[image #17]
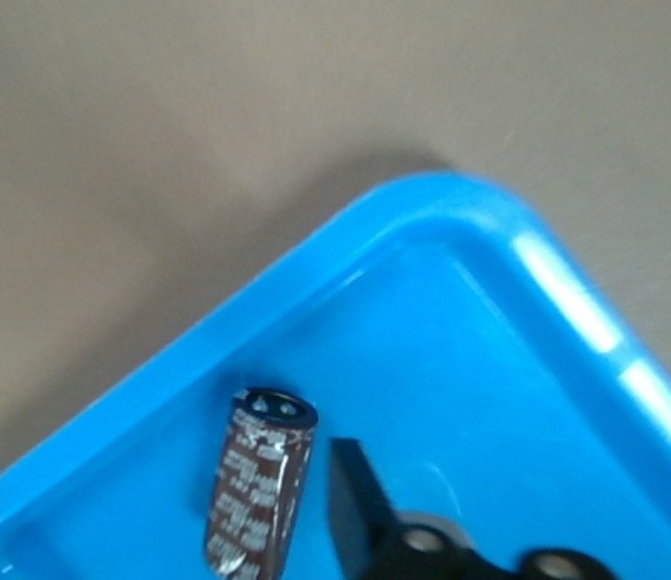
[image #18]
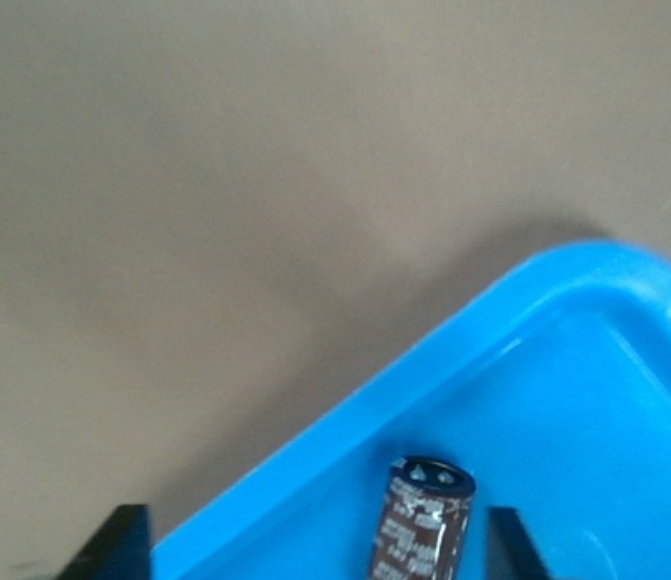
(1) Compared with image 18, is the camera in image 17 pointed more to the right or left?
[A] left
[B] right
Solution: B
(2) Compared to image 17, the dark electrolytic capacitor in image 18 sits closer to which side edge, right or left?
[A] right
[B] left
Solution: A
